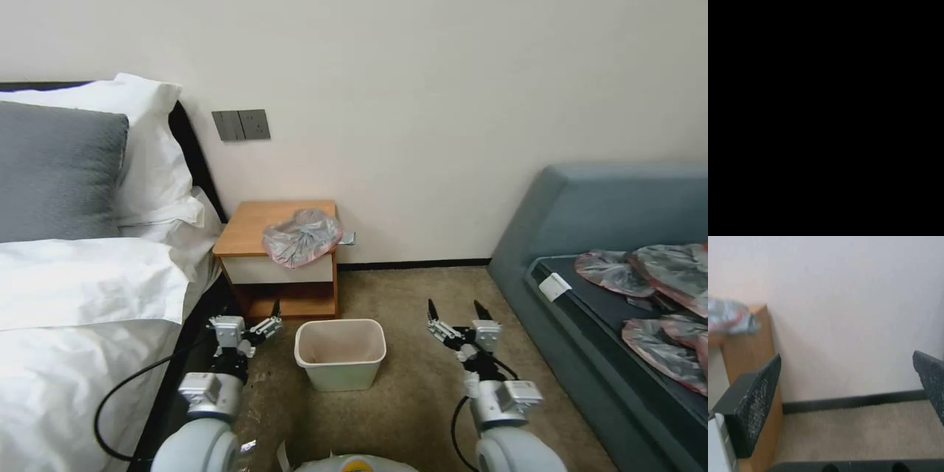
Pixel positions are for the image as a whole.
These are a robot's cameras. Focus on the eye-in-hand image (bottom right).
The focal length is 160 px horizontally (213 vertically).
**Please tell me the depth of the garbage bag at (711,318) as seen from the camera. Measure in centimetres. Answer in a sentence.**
The range from the camera to the garbage bag at (711,318) is 41.5 centimetres.

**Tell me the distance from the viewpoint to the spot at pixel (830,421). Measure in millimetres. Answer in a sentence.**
The spot at pixel (830,421) is at a depth of 801 millimetres.

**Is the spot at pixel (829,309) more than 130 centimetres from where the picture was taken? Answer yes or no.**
No

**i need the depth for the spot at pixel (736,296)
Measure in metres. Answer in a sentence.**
In this image, the depth of the spot at pixel (736,296) is roughly 0.686 metres.

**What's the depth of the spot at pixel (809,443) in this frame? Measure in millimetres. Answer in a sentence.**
From where the picture was taken, the spot at pixel (809,443) is about 713 millimetres away.

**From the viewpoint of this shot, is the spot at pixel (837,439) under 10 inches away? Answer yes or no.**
No

